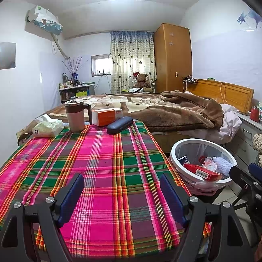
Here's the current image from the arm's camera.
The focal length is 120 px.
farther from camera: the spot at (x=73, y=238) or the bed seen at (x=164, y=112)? bed seen at (x=164, y=112)
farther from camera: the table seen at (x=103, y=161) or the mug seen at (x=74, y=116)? mug
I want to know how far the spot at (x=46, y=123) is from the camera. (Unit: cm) 46.5
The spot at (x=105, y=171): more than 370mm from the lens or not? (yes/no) No
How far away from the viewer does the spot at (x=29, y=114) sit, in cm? 137.3
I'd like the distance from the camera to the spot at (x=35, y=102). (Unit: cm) 150.5
